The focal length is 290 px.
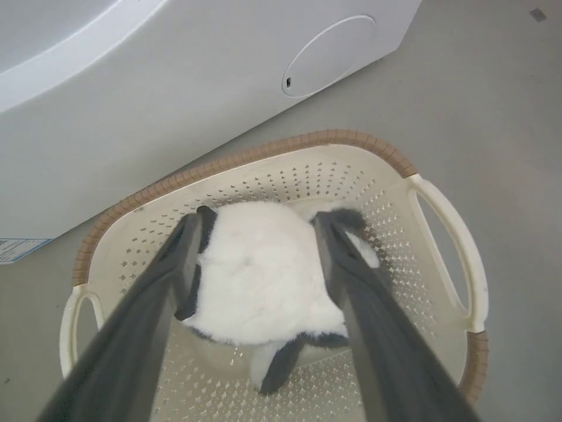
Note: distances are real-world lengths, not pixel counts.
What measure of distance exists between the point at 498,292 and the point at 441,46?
1.070ft

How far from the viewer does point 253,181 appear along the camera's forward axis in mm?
295

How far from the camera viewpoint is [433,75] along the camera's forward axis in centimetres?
38.7

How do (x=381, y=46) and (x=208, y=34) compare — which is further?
(x=381, y=46)

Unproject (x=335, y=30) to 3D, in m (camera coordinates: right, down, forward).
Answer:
(0.052, -0.174, 0.272)

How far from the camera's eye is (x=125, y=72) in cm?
20.0

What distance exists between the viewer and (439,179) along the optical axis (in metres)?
0.369

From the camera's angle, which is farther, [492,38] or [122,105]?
[492,38]

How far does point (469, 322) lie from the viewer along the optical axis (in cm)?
19.6

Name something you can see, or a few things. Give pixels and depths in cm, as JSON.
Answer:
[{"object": "plush toy", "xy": [261, 275], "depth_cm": 24.1}, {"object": "cream basket", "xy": [302, 143], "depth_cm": 23.8}]

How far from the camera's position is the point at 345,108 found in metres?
0.391

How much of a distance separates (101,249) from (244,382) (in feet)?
0.697

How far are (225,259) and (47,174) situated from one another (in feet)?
0.655

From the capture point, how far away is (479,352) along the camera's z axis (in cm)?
19.0

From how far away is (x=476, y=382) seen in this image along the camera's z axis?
18.7 cm

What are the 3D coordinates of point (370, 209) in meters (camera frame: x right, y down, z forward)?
(0.091, -0.001, 0.300)

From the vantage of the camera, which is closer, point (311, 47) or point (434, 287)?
point (434, 287)

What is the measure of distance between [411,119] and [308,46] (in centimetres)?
18.3
